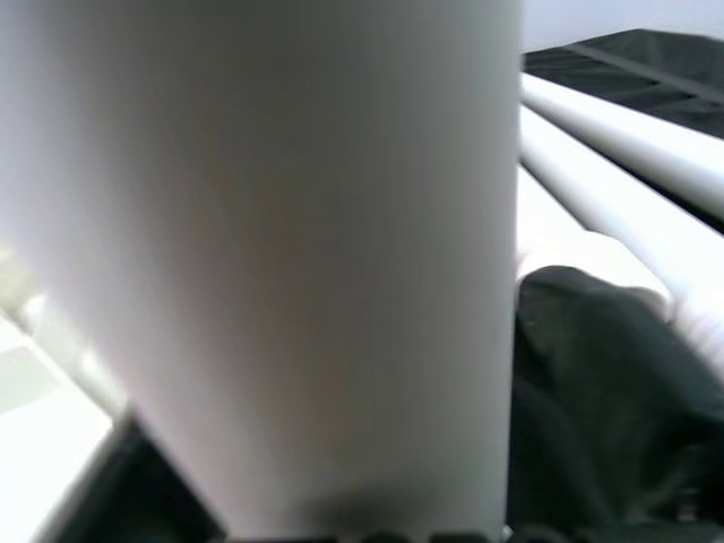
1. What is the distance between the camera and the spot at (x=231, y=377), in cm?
about 7.1 cm
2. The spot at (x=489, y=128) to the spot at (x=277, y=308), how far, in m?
about 0.038 m
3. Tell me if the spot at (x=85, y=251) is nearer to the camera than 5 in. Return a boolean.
true
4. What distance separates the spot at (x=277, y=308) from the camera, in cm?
about 6.4 cm
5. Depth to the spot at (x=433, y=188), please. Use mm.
about 59 mm
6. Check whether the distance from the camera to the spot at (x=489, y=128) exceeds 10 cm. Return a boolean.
false
